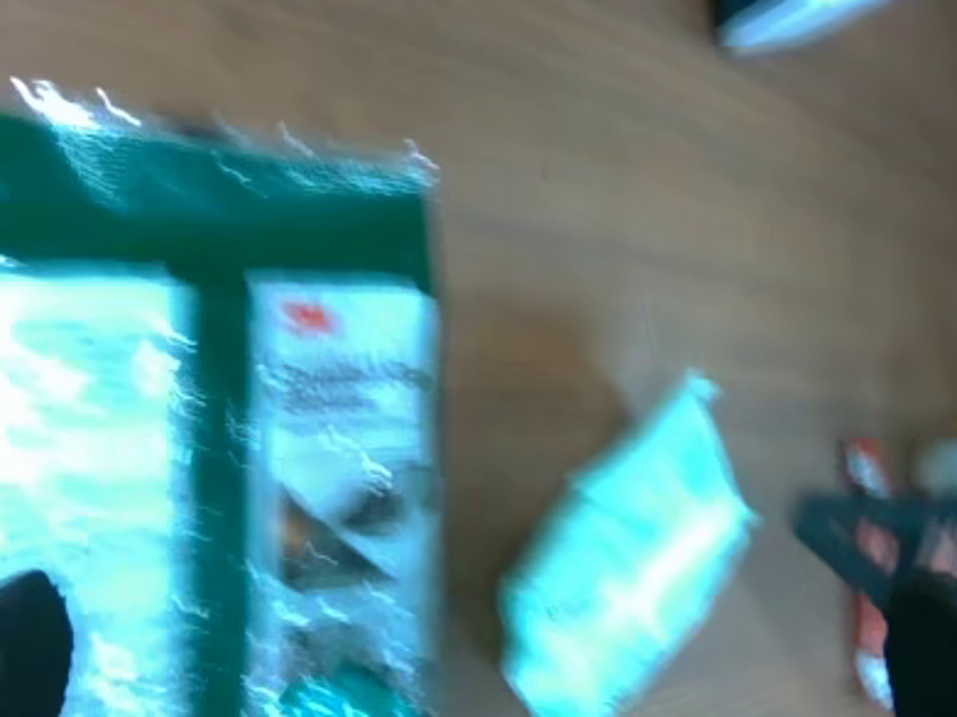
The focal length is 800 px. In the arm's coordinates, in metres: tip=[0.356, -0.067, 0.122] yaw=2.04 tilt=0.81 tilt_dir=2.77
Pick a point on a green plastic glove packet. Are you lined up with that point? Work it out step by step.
Green plastic glove packet: at (172, 358)
Where the gripper would land if lowered vertically: (160, 488)
Offset right in the image: about 0.002 m
Offset up in the image: about 0.032 m
Image right, in the arm's axes = (cos(yaw), sin(yaw)) = (cos(2.04), sin(2.04)) = (-0.452, 0.892)
Image up, in the arm's axes = (-sin(yaw), cos(yaw)) = (-0.892, -0.452)
Move = offset right * image right + offset up * image up = 0.002 * (-0.452, 0.892) + 0.032 * (-0.892, -0.452) = (-0.029, -0.013) m
Goal = tip + move = (0.356, -0.067) + (-0.029, -0.013) = (0.327, -0.080) m
Length of the move = sqrt((-0.029)^2 + (-0.013)^2) = 0.032 m
Lined up (within 0.02 m)? 0.032 >= 0.02, so no
